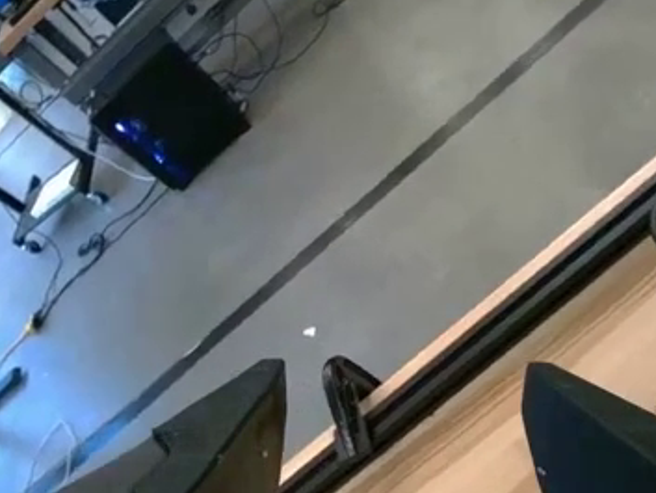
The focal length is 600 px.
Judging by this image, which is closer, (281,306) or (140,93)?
(281,306)

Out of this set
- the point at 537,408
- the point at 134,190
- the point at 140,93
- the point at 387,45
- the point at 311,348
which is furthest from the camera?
the point at 134,190

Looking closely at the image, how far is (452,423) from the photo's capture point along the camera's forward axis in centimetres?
38.1

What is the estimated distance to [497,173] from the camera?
1.697 m

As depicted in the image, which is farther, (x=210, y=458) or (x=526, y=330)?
(x=526, y=330)

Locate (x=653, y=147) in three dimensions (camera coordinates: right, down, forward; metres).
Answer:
(0.785, -0.238, 1.421)

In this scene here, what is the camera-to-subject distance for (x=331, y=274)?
1.913 metres

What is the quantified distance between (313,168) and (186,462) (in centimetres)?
227.1

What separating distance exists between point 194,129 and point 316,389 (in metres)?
1.710

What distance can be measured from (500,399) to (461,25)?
2.095 metres

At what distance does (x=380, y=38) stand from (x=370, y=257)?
1.134 meters

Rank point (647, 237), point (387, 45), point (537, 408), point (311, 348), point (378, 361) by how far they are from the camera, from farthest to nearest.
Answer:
point (387, 45)
point (311, 348)
point (378, 361)
point (647, 237)
point (537, 408)

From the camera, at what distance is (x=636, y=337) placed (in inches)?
13.33

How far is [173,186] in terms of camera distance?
9.878 feet

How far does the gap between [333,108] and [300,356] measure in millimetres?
1106

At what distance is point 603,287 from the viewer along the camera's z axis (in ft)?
1.208

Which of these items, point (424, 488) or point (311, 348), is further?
point (311, 348)

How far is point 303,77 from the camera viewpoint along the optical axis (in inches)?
109.06

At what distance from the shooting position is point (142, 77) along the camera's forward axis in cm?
278.7

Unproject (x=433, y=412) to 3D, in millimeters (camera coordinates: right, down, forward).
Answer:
(71, 111, 393)

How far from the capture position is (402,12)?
8.329 feet

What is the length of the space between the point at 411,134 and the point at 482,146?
0.314 metres

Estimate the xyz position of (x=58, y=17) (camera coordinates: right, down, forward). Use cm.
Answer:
(-127.4, -108.1, 299.1)
